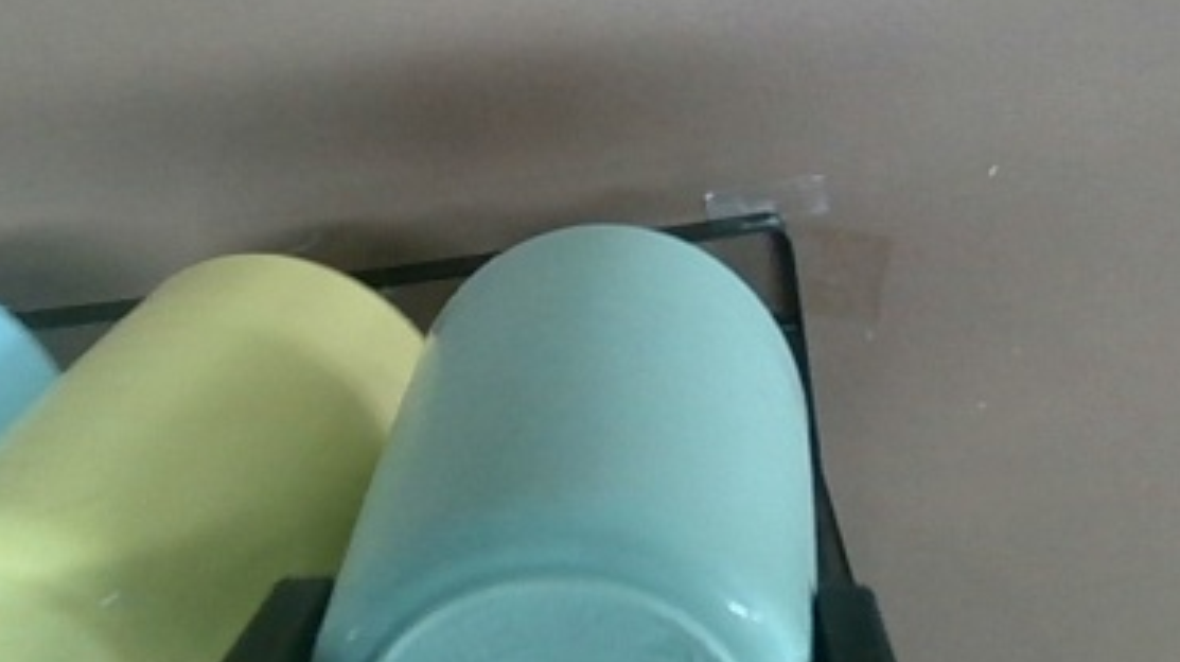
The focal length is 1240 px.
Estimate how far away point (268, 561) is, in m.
0.18
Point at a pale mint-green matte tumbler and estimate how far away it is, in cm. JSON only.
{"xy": [561, 622], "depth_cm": 13.2}
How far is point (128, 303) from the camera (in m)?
0.32
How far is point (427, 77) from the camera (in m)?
0.31
